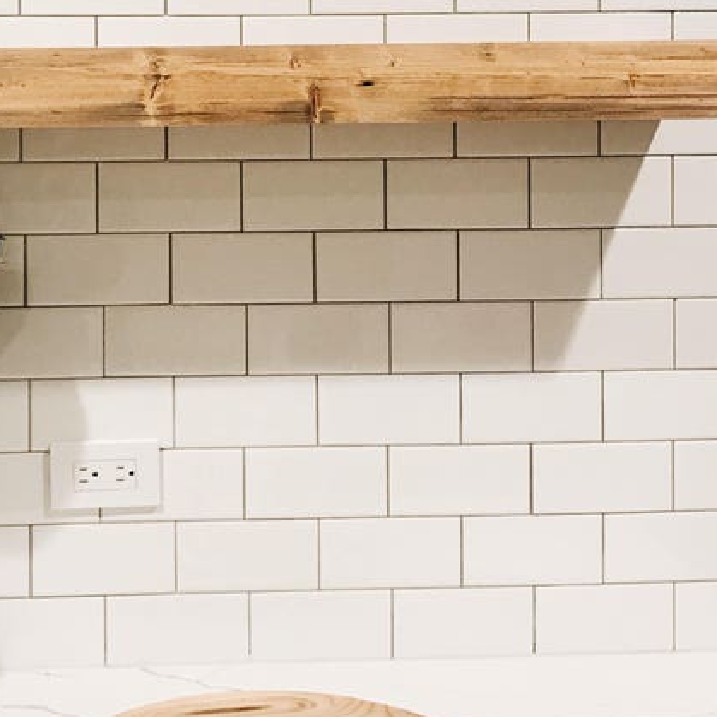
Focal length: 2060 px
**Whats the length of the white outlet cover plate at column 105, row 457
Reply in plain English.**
Around 0.11 m, longest side.

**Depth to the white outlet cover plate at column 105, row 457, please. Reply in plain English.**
It's 2.12 m away.

